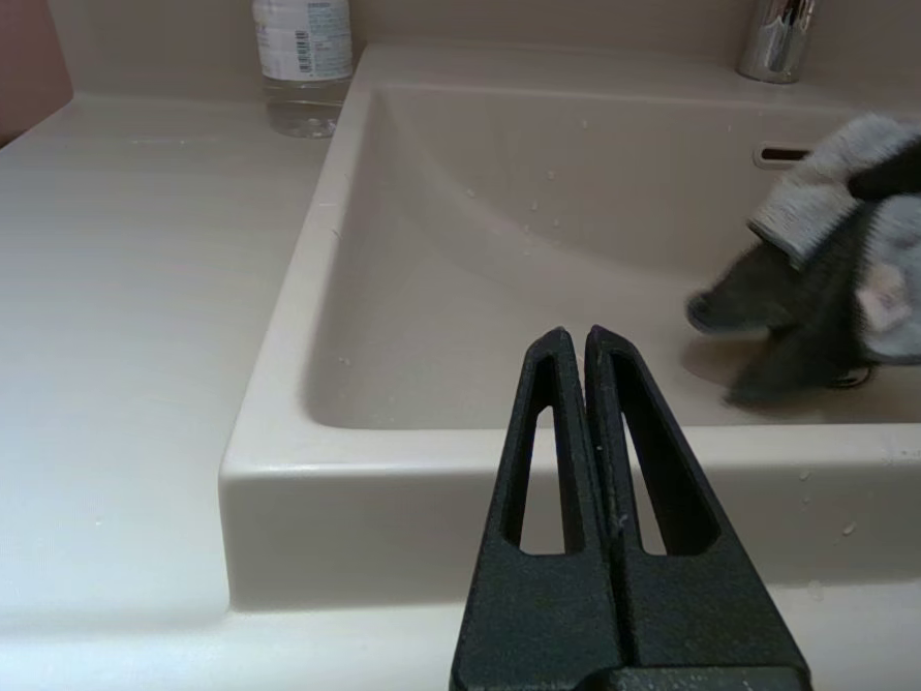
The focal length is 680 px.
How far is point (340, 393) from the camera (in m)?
0.221
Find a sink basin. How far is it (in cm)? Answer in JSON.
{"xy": [543, 187], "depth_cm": 47.2}
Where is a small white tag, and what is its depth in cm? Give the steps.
Position in the image: (883, 293)
Edges: (871, 266), (897, 325)
Size in pixels = √((897 − 871)² + (325 − 266)²) = 64 px
Real size ≈ 2.8 cm
Depth = focal length × real size / size in pixels = 680 × 2.8 / 64 = 29.7 cm
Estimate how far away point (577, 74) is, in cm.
48.9
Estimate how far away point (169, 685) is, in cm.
18.3
